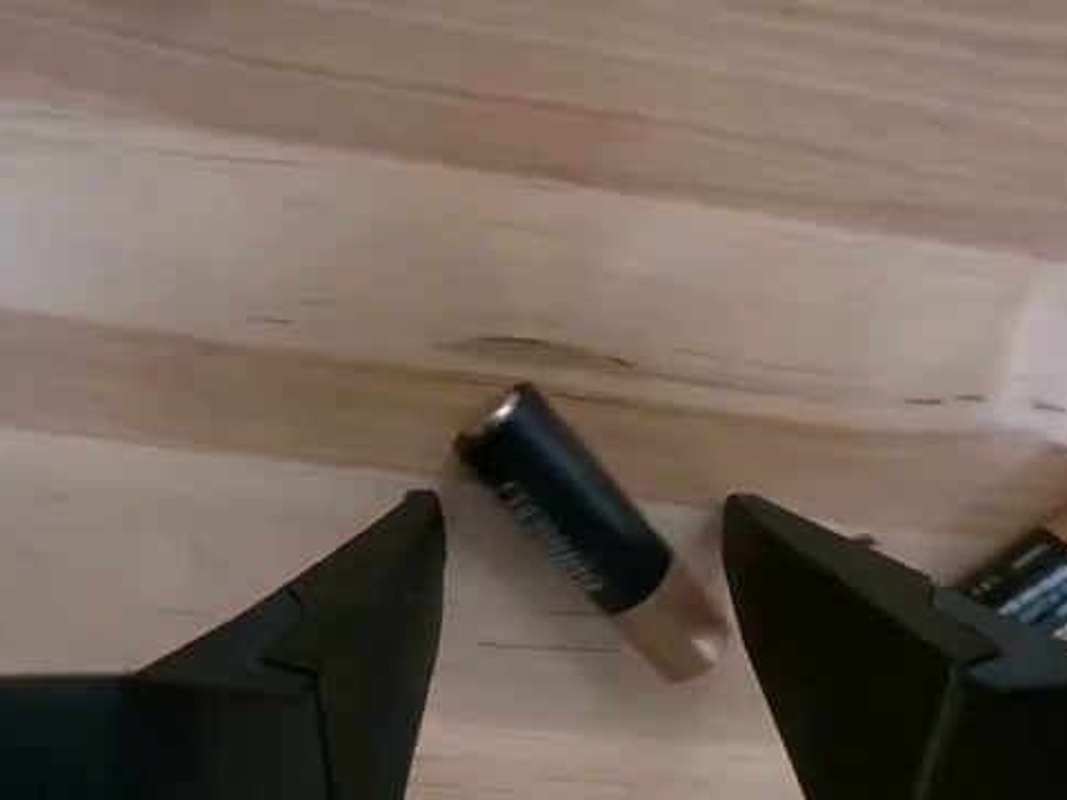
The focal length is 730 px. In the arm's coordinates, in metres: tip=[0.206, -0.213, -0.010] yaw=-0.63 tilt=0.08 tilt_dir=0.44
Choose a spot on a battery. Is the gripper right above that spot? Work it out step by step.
Battery: pixel (585, 534)
Spot straight below the gripper: (597, 525)
Gap right in the picture ≈ -0.003 m
Gap up in the picture ≈ 0.004 m
Picture right, in the arm's axes = (cos(yaw), sin(yaw)) = (cos(-0.63), sin(-0.63)) = (0.808, -0.589)
Picture up, in the arm's axes = (-sin(yaw), cos(yaw)) = (0.589, 0.808)
Move = gap right * picture right + gap up * picture up = -0.003 * (0.808, -0.589) + 0.004 * (0.589, 0.808) = (0.000, 0.005) m
New position = tip + move = (0.206, -0.213) + (0.000, 0.005) = (0.206, -0.208) m
Distance to move = sqrt(0.000^2 + 0.005^2) = 0.005 m
Lined up (within 0.02 m)? 0.005 < 0.02, so yes
